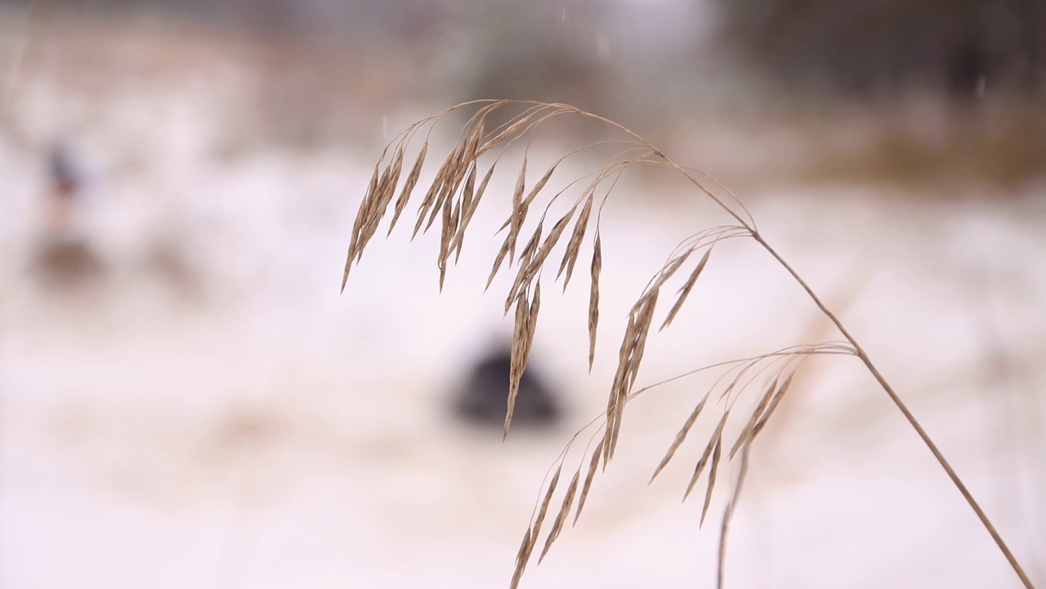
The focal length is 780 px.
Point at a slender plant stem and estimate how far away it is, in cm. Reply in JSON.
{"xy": [873, 373], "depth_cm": 12.7}
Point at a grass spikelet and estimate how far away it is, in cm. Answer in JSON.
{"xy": [516, 355], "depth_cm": 14.5}
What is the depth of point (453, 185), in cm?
15.0
